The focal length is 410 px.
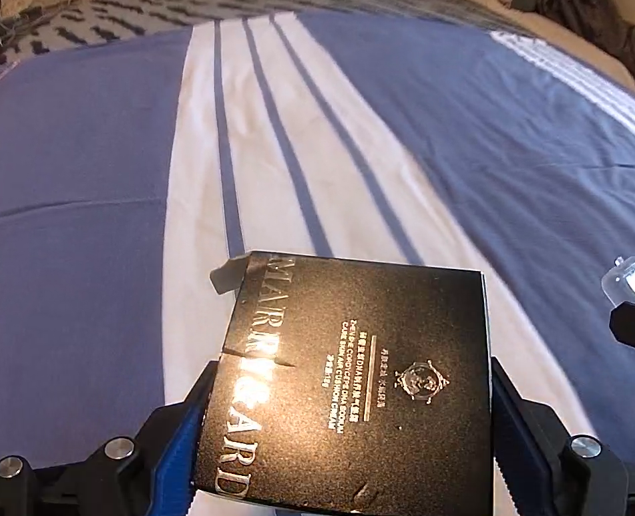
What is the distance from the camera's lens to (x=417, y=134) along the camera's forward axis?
1.209 feet

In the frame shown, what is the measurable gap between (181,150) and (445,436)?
326 mm

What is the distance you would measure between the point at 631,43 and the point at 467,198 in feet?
3.713

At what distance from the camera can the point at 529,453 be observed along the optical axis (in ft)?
0.229

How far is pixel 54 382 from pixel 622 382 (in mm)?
315

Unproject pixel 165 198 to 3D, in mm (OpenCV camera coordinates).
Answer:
(-114, -44, 290)

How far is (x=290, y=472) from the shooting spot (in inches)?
3.24

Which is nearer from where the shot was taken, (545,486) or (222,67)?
(545,486)

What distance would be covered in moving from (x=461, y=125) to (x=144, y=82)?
38.9 cm

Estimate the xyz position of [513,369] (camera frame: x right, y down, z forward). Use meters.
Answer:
(0.101, 0.058, 0.191)

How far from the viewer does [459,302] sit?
106mm

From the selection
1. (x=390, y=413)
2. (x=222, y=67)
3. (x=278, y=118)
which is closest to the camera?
(x=390, y=413)

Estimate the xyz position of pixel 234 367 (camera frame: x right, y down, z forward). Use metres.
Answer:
(-0.021, 0.027, 0.098)

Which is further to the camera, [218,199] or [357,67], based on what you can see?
[357,67]

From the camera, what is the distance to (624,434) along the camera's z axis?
0.159 meters

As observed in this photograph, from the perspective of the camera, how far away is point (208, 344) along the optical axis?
20.5 centimetres

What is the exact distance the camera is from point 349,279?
11.2 centimetres

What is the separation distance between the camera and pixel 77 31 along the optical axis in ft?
2.478

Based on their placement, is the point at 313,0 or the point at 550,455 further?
the point at 313,0

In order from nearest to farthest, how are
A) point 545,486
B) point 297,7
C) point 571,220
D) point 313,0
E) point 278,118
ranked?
point 545,486 → point 571,220 → point 278,118 → point 297,7 → point 313,0

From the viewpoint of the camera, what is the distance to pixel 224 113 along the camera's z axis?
0.395 meters

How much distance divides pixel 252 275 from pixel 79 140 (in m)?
0.353

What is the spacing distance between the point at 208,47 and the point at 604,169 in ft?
1.881
